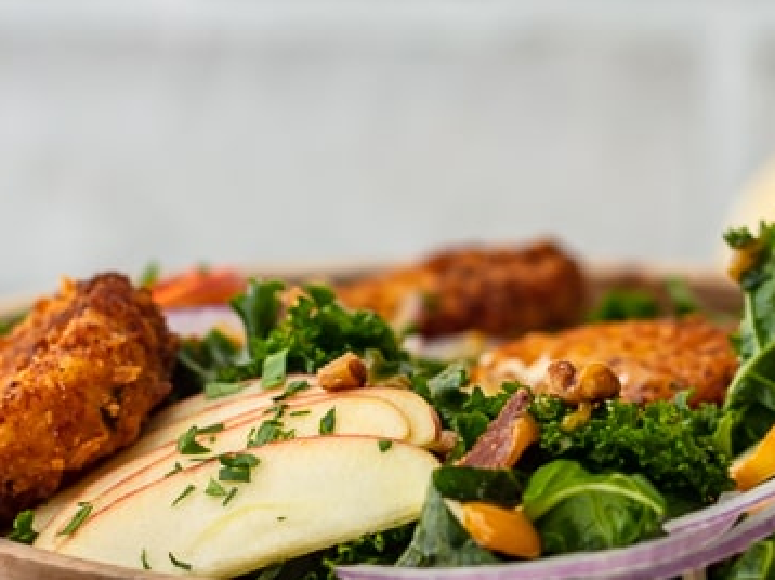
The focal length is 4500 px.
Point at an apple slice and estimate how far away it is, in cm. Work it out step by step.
Position in the image: (250, 433)
Endpoints: (33, 516), (423, 399)
Size in pixels = sqrt((423 - 33)^2 + (516 - 399)^2) = 407 px
Real size ≈ 6.0 cm
Distance = focal length * real size / size in pixels = 4500 * 6.0 / 407 = 66.3 cm
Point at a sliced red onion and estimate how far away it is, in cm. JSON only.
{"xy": [609, 565], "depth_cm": 62.0}
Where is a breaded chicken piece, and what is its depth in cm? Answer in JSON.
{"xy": [57, 392], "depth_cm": 68.3}
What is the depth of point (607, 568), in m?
0.62
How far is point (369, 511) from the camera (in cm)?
64.4
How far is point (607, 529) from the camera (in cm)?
62.8
